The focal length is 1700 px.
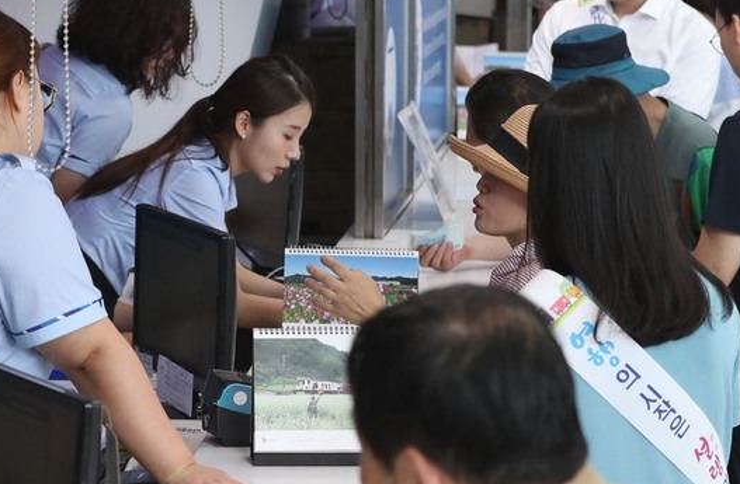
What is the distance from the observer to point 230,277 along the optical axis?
119 inches

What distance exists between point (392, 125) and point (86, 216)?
183cm

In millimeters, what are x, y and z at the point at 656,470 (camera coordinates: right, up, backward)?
(405, -324, -2418)

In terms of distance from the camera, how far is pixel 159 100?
5.91 metres

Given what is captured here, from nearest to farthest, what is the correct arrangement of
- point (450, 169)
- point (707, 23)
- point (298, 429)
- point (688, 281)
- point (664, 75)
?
point (688, 281), point (298, 429), point (664, 75), point (707, 23), point (450, 169)

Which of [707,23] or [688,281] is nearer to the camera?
[688,281]

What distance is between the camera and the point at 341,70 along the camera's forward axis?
5.96 m

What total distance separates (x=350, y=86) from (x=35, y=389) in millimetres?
3996

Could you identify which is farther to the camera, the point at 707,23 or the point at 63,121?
the point at 707,23

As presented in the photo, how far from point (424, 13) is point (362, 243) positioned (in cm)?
134

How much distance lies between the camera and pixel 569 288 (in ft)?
7.66

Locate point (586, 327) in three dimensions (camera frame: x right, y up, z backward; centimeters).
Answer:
(30, -12, -235)

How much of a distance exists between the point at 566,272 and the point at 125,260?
1632mm

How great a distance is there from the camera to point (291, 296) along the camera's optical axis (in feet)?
10.2

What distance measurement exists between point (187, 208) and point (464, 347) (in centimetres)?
231

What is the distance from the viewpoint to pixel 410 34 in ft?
18.9

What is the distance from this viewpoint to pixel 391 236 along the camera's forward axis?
5.27m

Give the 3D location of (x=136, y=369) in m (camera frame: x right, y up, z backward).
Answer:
(-0.37, -0.20, -2.66)

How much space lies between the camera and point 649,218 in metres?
2.39

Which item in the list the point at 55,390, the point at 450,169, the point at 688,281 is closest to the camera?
the point at 55,390

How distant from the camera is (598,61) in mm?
3858

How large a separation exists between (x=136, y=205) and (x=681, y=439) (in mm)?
1468

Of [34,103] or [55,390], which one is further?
[34,103]
